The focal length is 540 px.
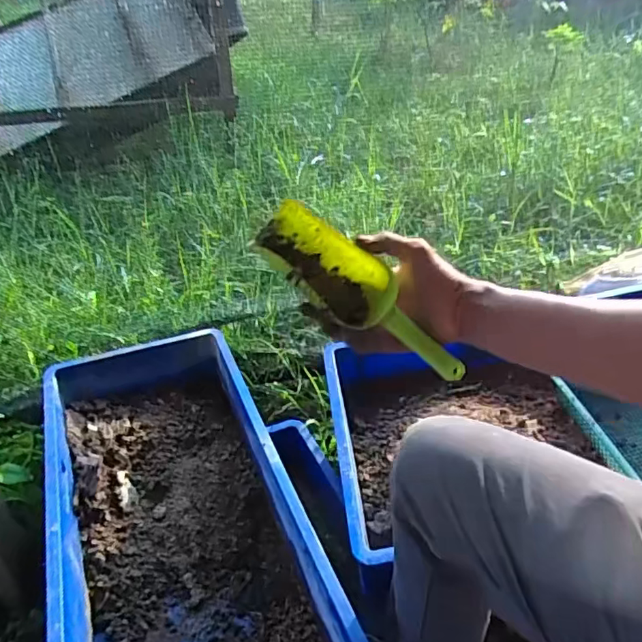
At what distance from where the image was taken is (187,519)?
0.88m

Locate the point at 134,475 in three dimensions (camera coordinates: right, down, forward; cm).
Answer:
(-32.2, 26.6, 92.8)

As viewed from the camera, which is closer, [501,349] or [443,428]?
[501,349]

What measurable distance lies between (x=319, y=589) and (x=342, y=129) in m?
2.23

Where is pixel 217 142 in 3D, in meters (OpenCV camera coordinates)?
(-0.454, -0.779, 2.350)

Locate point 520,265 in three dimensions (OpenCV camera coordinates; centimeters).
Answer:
(58.6, -16.3, 158.1)

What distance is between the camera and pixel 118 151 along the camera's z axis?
94.71 inches

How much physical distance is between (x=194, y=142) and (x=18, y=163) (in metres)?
0.74

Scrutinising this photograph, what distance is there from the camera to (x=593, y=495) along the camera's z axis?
0.41 meters

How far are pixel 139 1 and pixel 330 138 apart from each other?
1029 mm

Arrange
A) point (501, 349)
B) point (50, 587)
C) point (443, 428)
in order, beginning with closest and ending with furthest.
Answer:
point (501, 349), point (443, 428), point (50, 587)

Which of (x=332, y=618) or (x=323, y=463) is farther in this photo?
(x=323, y=463)

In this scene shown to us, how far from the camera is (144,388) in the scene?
107.2cm

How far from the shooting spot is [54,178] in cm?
232.7

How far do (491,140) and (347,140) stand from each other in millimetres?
656

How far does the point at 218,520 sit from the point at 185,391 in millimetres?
291

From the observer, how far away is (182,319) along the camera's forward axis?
4.265 feet

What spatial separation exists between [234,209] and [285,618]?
142.2cm

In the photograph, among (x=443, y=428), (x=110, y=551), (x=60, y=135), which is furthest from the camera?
(x=60, y=135)

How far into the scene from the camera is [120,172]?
8.008ft

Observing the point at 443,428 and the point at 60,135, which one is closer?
the point at 443,428

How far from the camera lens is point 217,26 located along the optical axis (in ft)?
7.96

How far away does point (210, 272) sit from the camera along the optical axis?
147.2 centimetres
